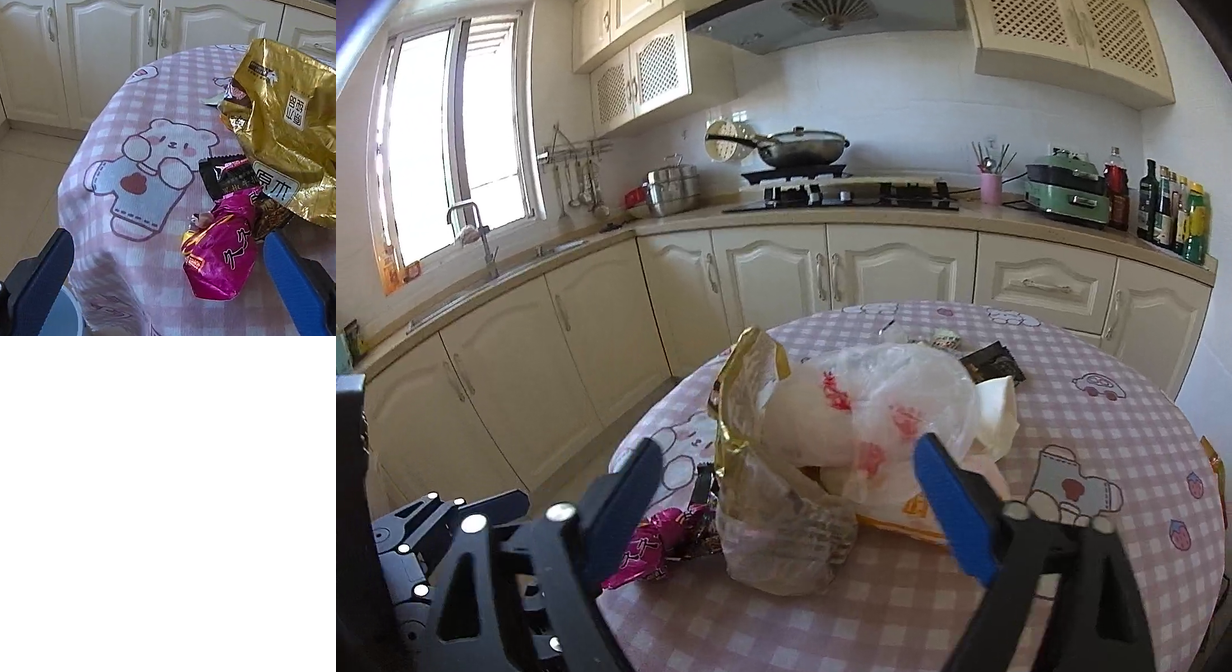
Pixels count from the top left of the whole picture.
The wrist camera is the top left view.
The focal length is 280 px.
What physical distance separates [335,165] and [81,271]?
23.8cm

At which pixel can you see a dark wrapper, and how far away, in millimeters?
(224, 175), 214 millimeters

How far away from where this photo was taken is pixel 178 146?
250mm

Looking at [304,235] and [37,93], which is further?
[37,93]

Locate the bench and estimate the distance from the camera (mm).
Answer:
(150,181), 216 mm

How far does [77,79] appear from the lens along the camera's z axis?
1.099 m

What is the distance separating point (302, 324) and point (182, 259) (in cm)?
10.3

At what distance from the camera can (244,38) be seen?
852mm

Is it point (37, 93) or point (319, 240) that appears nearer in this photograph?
point (319, 240)

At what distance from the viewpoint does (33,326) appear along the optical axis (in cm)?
7.1

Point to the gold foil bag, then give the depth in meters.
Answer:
[299,135], 0.166 meters

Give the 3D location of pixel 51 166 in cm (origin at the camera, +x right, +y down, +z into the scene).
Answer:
(-53.5, -0.2, 121.4)

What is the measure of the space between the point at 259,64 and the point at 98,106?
1.075m

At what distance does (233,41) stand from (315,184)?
0.841 metres

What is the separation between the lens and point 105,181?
214mm

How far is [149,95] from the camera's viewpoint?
1.022ft

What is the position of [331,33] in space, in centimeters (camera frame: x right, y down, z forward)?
(55.7, -45.6, 75.5)

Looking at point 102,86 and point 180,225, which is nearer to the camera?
point 180,225

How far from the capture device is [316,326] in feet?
0.214

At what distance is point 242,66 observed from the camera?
199 millimetres

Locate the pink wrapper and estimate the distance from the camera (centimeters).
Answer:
(223, 252), 14.1 centimeters
